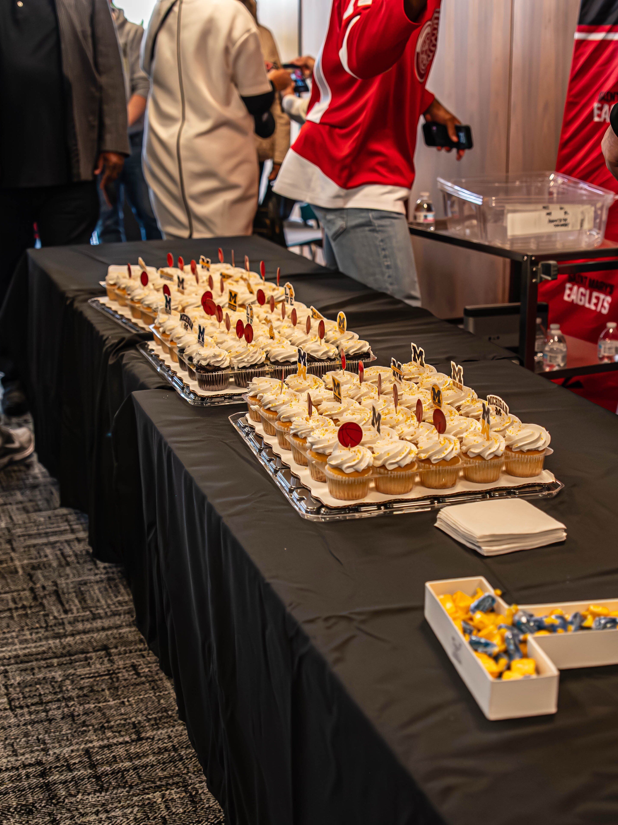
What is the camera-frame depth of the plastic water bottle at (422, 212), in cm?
343.0
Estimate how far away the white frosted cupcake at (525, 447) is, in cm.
131.8
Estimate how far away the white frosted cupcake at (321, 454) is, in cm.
131.2
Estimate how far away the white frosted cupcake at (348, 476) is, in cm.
125.5
